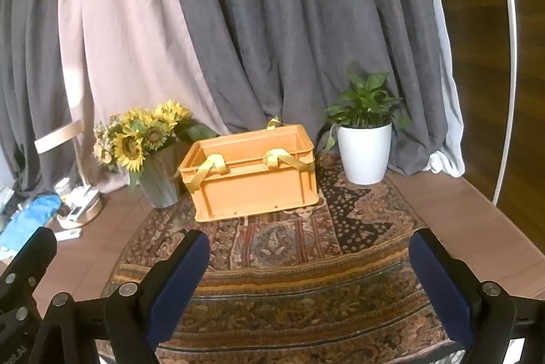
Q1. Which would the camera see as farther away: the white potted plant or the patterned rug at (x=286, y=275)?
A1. white potted plant

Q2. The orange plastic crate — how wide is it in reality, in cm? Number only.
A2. 28.5

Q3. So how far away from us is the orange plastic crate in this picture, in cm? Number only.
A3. 57.6

